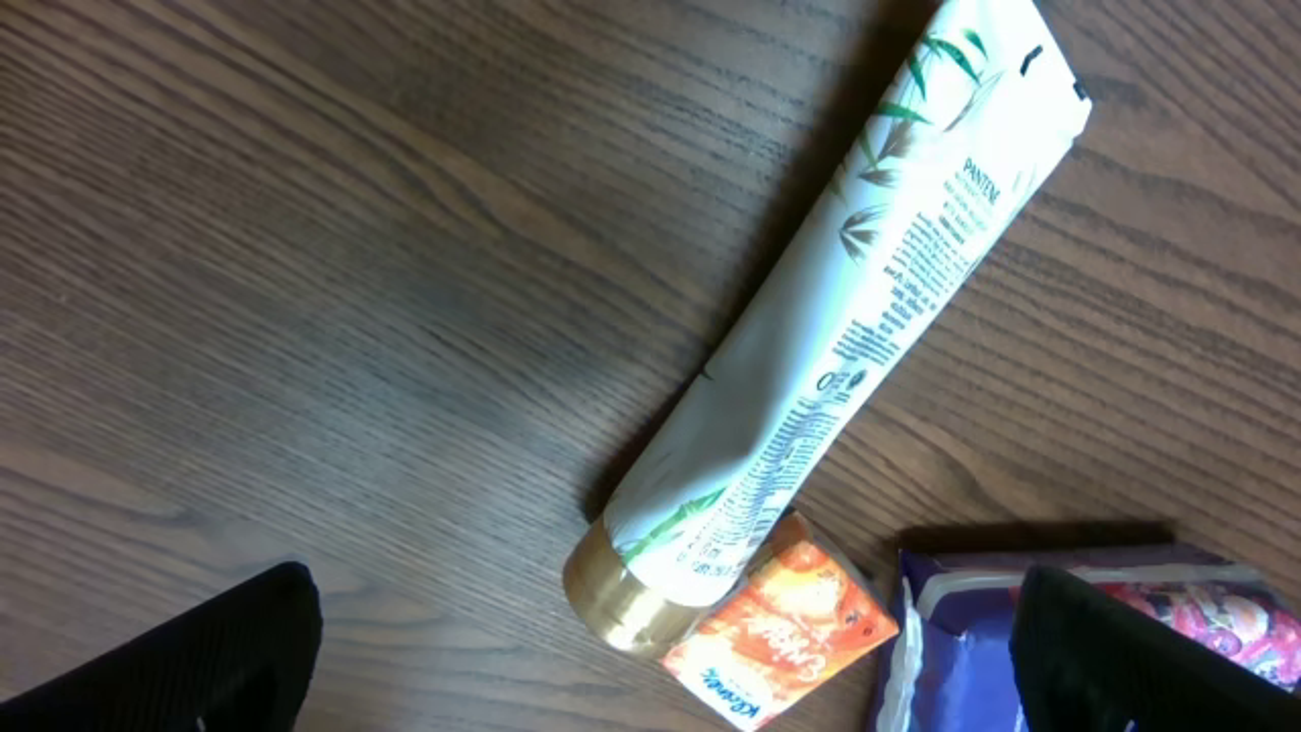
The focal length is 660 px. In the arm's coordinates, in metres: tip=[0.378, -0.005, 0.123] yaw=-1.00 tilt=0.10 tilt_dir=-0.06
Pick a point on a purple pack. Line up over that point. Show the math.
Purple pack: pixel (946, 688)
Spot straight below the gripper: (627, 326)
Gap right in the image: about 0.104 m
Gap up in the image: about -0.111 m
Image right, in the arm's axes = (cos(yaw), sin(yaw)) = (cos(-1.00), sin(-1.00)) = (0.540, -0.841)
Image up, in the arm's axes = (-sin(yaw), cos(yaw)) = (0.841, 0.540)
Move = gap right * image right + gap up * image up = 0.104 * (0.540, -0.841) + (-0.111) * (0.841, 0.540) = (-0.037, -0.147) m
Target = tip + move = (0.378, -0.005) + (-0.037, -0.147) = (0.341, -0.152) m
Length of the move = sqrt((-0.037)^2 + (-0.147)^2) = 0.152 m
Lined up before the move (within 0.02 m)? 0.152 >= 0.02, so no
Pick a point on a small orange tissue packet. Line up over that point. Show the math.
Small orange tissue packet: pixel (801, 621)
Spot straight below the gripper: (627, 326)
Gap right in the image: about 0.060 m
Gap up in the image: about -0.101 m
Image right, in the arm's axes = (cos(yaw), sin(yaw)) = (cos(-1.00), sin(-1.00)) = (0.540, -0.841)
Image up, in the arm's axes = (-sin(yaw), cos(yaw)) = (0.841, 0.540)
Move = gap right * image right + gap up * image up = 0.060 * (0.540, -0.841) + (-0.101) * (0.841, 0.540) = (-0.053, -0.105) m
Target = tip + move = (0.378, -0.005) + (-0.053, -0.105) = (0.325, -0.110) m
Length of the move = sqrt((-0.053)^2 + (-0.105)^2) = 0.118 m
Lined up before the move (within 0.02 m)? 0.118 >= 0.02, so no
